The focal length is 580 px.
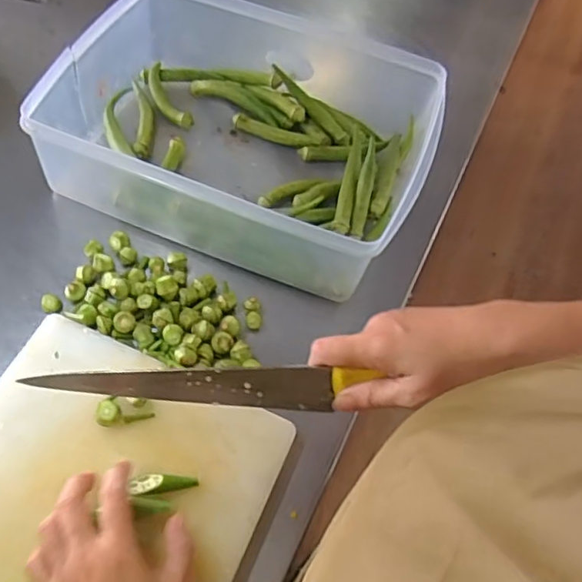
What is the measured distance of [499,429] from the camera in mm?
255

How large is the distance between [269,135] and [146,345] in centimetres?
31.0

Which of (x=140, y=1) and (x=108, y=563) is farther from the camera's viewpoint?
(x=140, y=1)

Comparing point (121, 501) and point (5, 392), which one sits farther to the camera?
point (5, 392)

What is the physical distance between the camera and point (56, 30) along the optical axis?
0.786 meters

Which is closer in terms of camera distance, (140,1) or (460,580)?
(460,580)

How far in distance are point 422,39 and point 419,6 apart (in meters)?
0.045

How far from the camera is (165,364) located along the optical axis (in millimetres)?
501

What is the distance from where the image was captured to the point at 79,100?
0.634 meters

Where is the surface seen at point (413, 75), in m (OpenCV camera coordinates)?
(0.132, -0.237, 0.676)

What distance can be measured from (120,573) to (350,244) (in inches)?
12.20

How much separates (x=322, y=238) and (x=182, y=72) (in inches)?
14.04

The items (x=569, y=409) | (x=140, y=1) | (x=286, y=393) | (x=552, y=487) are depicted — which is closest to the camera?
(x=552, y=487)

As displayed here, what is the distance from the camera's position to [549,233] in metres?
2.109

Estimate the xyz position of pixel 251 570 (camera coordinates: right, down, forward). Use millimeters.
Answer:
(-32, 220, 440)

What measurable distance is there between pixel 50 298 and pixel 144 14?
14.98 inches

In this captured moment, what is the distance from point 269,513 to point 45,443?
0.635 feet

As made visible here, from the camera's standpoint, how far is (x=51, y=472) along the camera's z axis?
1.436ft

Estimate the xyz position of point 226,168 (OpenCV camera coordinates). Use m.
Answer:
(-0.078, -0.142, 0.682)

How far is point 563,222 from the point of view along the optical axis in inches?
84.59

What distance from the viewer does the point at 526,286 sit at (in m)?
2.015

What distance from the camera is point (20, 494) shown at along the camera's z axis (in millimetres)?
423

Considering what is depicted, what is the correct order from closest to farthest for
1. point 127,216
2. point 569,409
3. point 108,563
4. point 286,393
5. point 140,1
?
point 569,409
point 108,563
point 286,393
point 127,216
point 140,1
